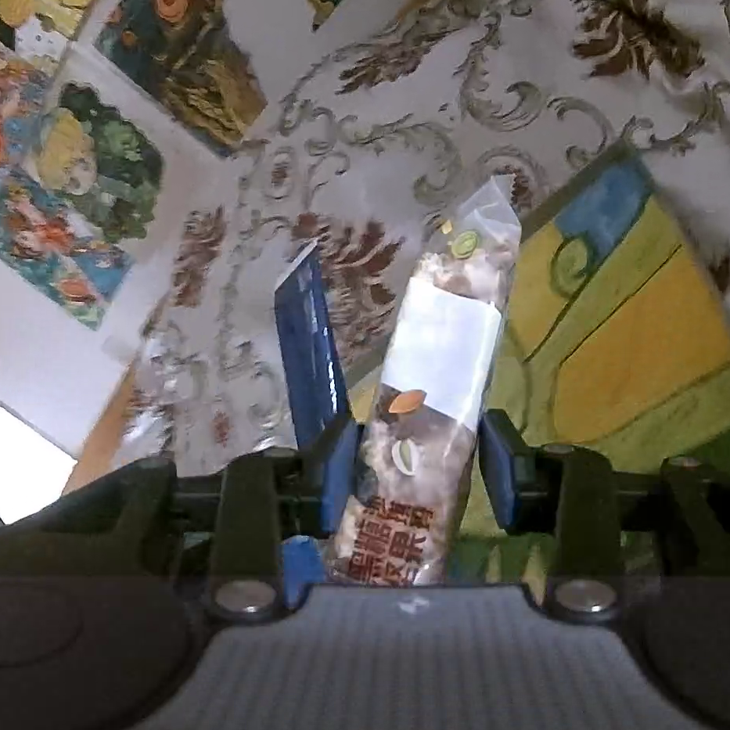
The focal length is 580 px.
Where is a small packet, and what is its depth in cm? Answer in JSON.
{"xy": [419, 433], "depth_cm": 12.6}
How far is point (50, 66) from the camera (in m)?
0.915
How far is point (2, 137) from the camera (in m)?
0.973
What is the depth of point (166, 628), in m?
0.048
